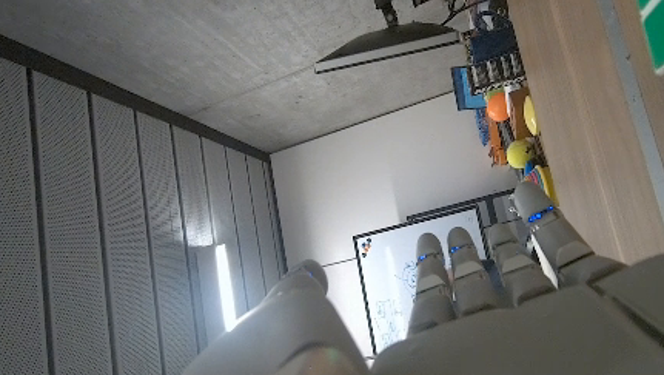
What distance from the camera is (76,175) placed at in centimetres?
154.2

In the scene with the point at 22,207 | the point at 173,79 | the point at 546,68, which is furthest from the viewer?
the point at 173,79

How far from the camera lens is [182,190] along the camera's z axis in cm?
197.6

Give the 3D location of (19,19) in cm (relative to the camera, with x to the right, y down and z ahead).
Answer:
(-104.0, -51.3, 142.4)

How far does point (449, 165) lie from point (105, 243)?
6.125ft

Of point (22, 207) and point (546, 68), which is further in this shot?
point (22, 207)

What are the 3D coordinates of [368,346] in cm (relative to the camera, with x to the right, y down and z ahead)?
(25.6, 98.3, 220.4)

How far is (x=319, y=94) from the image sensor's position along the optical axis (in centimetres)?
211.5

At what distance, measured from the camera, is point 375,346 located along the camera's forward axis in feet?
6.477

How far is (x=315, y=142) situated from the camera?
8.737 feet

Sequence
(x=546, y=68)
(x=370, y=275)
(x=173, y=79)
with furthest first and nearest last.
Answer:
(x=370, y=275) > (x=173, y=79) > (x=546, y=68)

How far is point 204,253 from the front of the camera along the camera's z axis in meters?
1.934

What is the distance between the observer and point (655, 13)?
9.1 centimetres

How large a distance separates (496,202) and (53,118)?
2.061m

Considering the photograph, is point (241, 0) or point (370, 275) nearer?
point (241, 0)

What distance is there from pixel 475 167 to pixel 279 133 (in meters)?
1.356

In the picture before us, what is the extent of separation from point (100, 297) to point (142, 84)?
906 mm

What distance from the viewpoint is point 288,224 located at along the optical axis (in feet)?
8.655

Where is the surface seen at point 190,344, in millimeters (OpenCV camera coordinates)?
(-669, 707, 1730)

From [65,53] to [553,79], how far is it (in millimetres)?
1809

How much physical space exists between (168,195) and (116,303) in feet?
1.791

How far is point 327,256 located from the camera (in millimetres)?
2468

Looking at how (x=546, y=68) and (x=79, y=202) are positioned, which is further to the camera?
(x=79, y=202)
